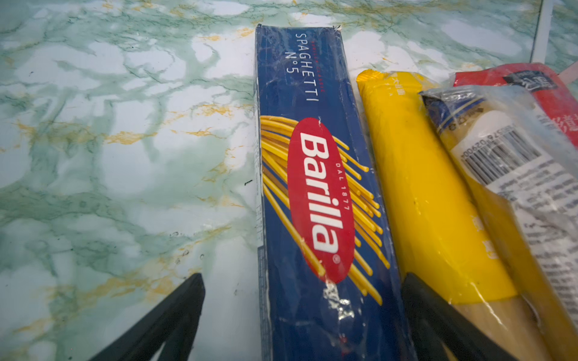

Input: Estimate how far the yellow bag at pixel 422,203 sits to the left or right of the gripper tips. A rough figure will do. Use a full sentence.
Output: The lateral move that lines the hand up with the yellow bag at pixel 422,203 is 3 inches to the right.
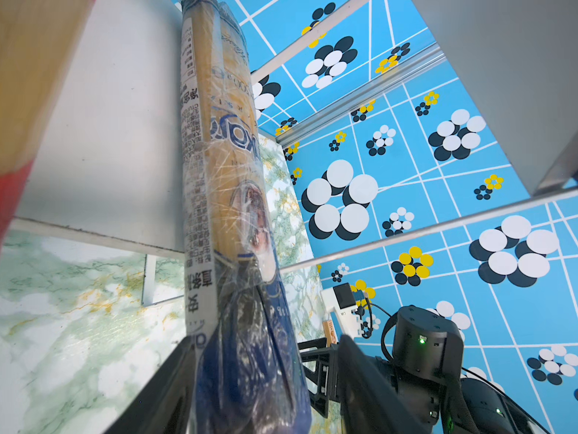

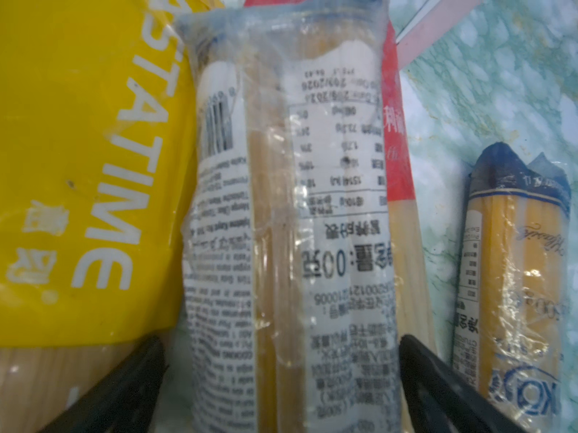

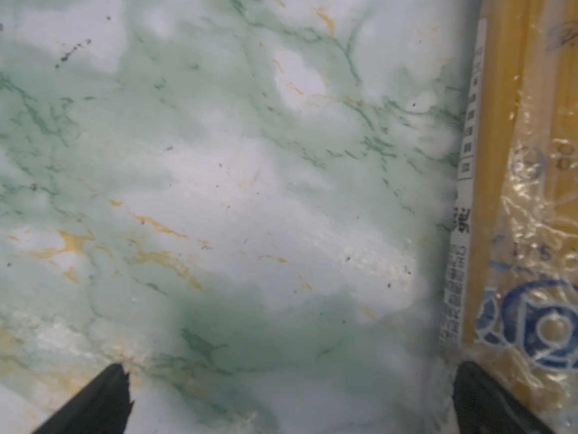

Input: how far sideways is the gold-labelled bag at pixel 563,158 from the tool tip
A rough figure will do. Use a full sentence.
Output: Taken left-right from the claw, the gold-labelled bag at pixel 563,158 is located 3 inches to the right.
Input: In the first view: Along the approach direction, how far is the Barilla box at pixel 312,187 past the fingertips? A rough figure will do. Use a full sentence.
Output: Counting only the direction the gripper points, the Barilla box at pixel 312,187 is ahead of the jaw tips by 1 inch.
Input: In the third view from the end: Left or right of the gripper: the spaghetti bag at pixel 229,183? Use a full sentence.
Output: Measured against the claw, the spaghetti bag at pixel 229,183 lies left.
